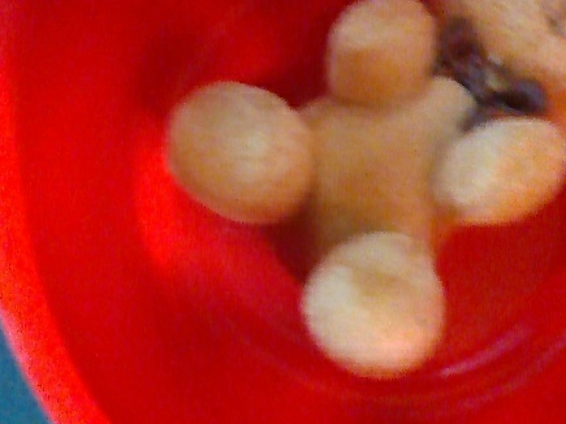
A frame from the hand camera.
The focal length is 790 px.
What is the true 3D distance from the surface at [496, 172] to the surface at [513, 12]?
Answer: 0.038 m
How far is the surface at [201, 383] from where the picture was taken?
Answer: 0.201 m
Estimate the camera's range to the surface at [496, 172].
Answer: 0.169 m
